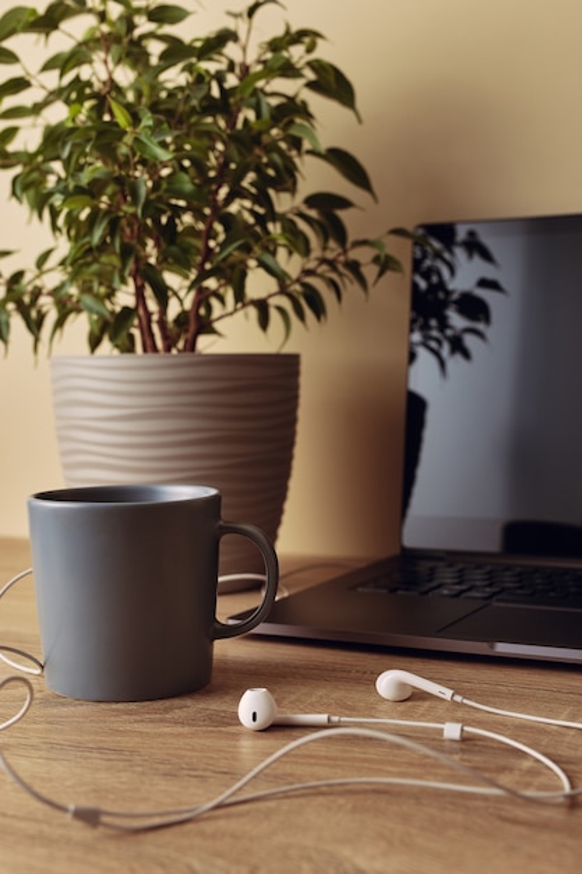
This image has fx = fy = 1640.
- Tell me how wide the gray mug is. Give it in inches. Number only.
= 3.9
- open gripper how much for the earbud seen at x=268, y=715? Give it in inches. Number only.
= 0.6
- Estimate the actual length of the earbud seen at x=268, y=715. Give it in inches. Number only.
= 1.6
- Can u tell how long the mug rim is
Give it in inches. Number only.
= 3.5
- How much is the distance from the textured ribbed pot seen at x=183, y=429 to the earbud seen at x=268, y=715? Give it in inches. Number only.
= 10.8
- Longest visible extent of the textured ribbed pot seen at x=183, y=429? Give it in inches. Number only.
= 5.4
